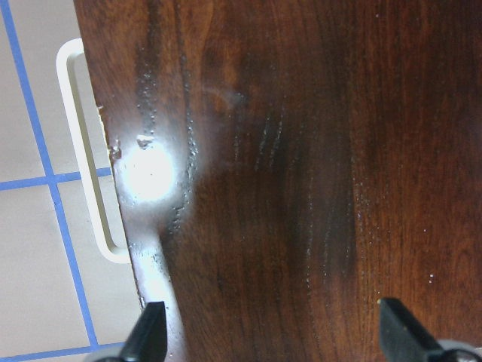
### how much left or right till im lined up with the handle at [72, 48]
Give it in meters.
0.13 m to the left

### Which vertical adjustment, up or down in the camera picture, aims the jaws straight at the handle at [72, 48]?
up

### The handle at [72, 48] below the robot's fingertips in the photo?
no

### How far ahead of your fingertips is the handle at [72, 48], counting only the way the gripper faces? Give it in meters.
0.09 m

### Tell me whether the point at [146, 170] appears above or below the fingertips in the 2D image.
above

